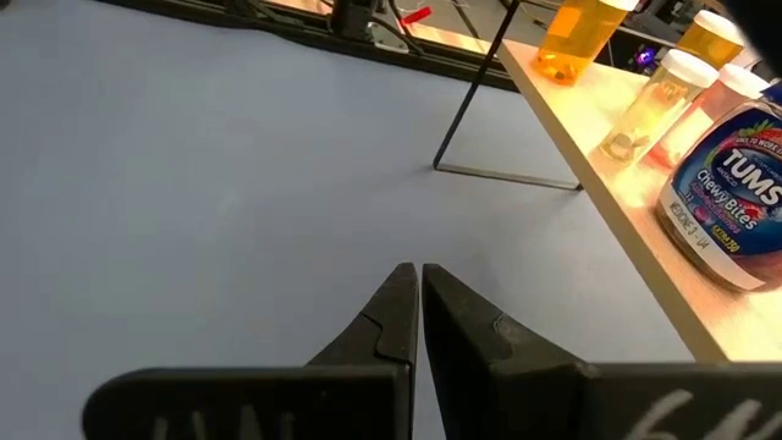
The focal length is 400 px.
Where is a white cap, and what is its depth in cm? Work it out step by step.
Pixel: (686, 66)
Endpoints: (665, 56), (715, 81)
Span in the image = √((715 - 665)² + (81 - 56)²) = 56 px
True span ≈ 2.7 cm
Distance from the camera = focal length × true span / span in the image = 400 × 2.7 / 56 = 19.3 cm
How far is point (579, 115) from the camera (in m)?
0.27
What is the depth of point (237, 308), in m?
0.26
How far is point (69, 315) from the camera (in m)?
0.23
